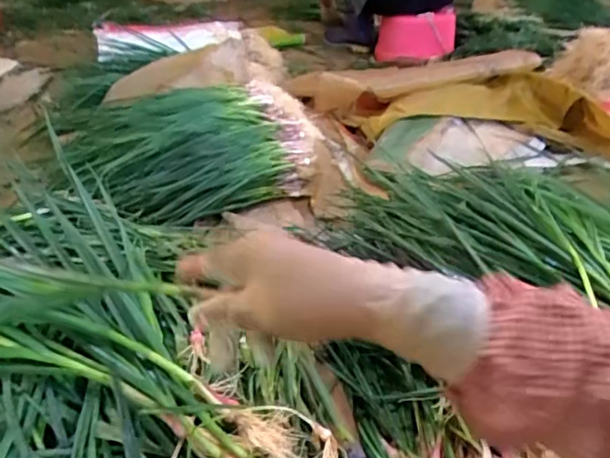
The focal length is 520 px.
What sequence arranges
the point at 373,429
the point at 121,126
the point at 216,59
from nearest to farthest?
the point at 373,429
the point at 121,126
the point at 216,59

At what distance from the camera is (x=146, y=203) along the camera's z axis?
1.06 meters

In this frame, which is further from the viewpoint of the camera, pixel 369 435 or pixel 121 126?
pixel 121 126

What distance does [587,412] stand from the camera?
0.29 m

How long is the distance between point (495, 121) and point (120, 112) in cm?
89.1

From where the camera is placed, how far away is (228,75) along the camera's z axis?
1.37 m

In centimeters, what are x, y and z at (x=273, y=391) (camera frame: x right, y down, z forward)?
(-3.2, 16.7, 53.2)

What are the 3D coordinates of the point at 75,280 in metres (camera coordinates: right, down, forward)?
(-0.170, 0.038, 0.384)

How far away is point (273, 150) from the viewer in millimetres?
1179

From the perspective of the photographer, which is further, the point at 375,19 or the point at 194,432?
the point at 375,19

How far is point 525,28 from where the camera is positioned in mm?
2183

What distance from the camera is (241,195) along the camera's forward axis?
1.14 meters

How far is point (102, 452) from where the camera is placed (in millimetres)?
456

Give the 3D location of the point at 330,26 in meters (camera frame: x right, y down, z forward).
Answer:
(0.121, -0.973, 2.495)

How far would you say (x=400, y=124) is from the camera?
4.133 feet

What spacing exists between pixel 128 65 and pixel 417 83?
2.601 feet

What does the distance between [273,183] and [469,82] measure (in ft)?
2.19

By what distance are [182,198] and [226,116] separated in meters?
0.21

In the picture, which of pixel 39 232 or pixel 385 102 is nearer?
pixel 39 232

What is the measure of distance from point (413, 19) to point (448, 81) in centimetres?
72.4

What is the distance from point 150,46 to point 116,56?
0.364 feet

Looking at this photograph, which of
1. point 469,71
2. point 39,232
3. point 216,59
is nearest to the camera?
point 39,232

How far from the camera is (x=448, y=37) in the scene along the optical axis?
220.0cm
